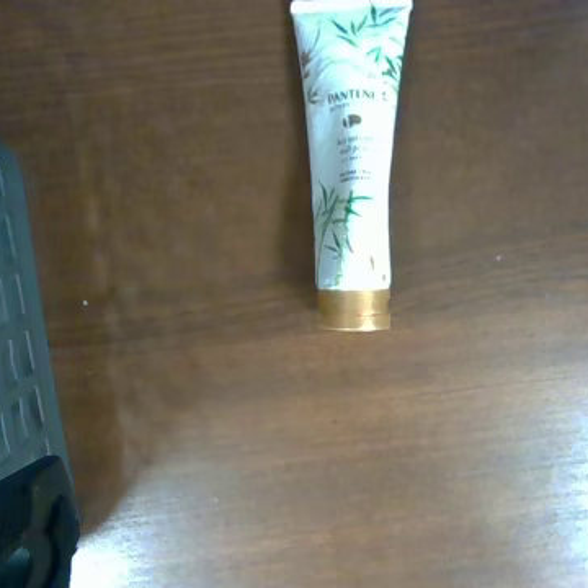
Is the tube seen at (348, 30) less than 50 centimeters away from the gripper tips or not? Yes.
